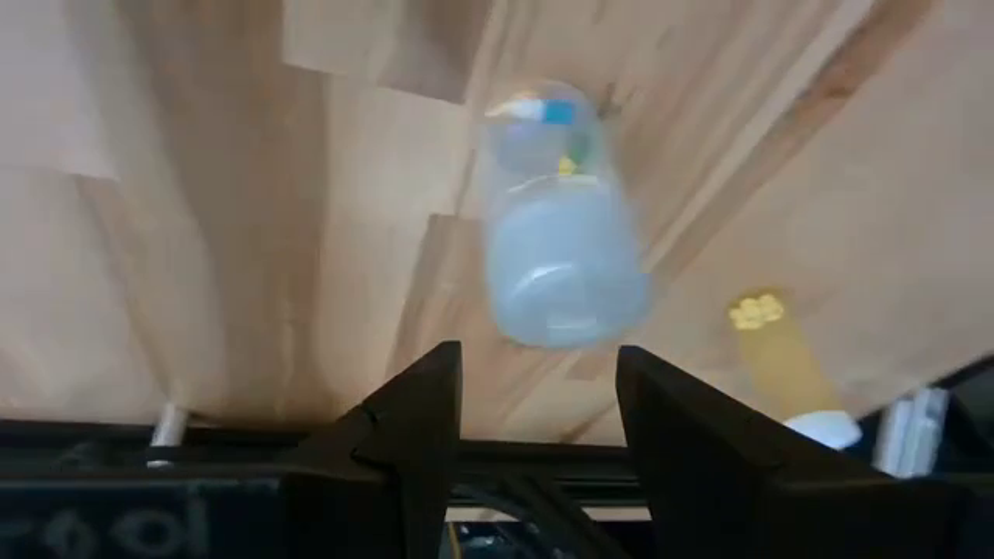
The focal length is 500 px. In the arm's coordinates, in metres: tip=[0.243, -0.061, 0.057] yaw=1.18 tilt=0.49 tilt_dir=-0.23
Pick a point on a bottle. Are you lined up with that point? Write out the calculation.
Bottle: pixel (555, 255)
Spot straight below the gripper: (515, 186)
Gap right in the picture ~ 0.001 m
Gap up in the picture ~ 0.025 m (as if seen from straight overhead; perspective puts the point's pixel below the landing spot)
Picture right, in the arm's axes = (cos(yaw), sin(yaw)) = (cos(1.18), sin(1.18)) = (0.381, 0.925)
Picture up, in the arm's axes = (-sin(yaw), cos(yaw)) = (-0.925, 0.381)
Move = gap right * picture right + gap up * picture up = 0.001 * (0.381, 0.925) + 0.025 * (-0.925, 0.381) = (-0.023, 0.010) m
Target = tip + move = (0.243, -0.061) + (-0.023, 0.010) = (0.220, -0.051) m
Distance to move = sqrt((-0.023)**2 + 0.010**2) = 0.025 m
Lined up (within 0.02 m)? 0.025 >= 0.02, so no
